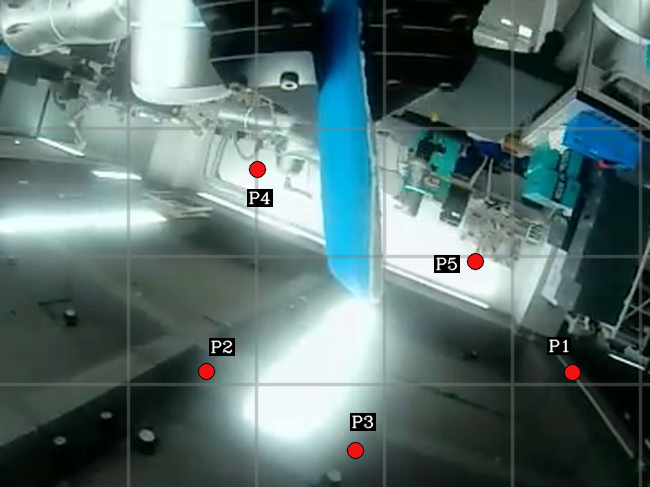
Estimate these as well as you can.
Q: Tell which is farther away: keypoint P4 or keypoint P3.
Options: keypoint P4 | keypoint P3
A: keypoint P4
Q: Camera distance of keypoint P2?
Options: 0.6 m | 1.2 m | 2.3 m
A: 2.3 m
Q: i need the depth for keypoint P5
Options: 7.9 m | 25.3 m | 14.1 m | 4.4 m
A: 4.4 m
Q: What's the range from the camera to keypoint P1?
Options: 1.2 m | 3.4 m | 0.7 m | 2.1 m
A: 3.4 m
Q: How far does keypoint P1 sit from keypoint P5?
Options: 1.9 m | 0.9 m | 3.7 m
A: 1.9 m
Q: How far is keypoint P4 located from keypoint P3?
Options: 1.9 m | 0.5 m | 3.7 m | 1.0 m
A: 3.7 m
